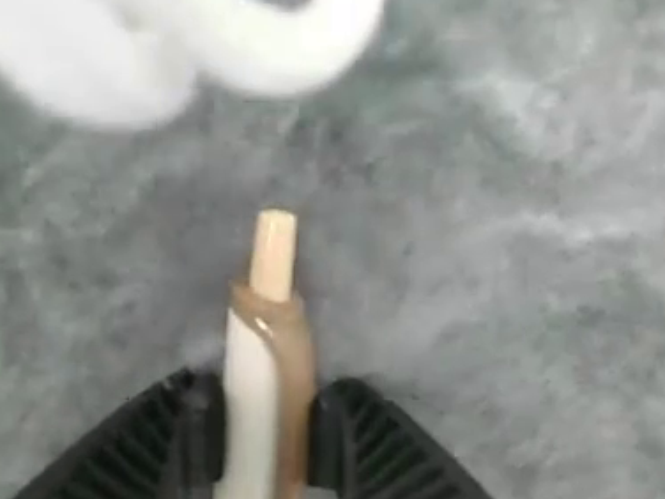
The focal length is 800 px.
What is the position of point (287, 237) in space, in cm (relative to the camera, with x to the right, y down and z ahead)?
(-0.7, -0.2, 12.6)

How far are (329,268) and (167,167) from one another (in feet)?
0.10

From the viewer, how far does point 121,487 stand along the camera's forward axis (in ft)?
0.33

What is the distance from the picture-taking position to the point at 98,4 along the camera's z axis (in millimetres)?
115

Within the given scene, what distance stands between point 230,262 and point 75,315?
2.6 centimetres

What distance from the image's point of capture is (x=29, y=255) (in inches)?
4.87

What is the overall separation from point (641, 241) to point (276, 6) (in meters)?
0.07

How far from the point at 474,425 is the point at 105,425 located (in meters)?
0.06

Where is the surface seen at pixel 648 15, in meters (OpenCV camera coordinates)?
(0.048, -0.036, 0.123)

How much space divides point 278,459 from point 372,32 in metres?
0.07

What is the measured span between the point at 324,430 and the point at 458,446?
0.03 metres

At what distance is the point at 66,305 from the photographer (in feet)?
0.41

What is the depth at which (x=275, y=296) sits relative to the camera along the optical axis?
128 mm

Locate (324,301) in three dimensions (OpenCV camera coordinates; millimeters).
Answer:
(-1, 8, 129)

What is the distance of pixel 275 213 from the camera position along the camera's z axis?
0.12 m

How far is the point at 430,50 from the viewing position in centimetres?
12.3

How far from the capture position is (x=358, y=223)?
5.01 inches

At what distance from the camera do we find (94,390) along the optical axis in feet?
0.42
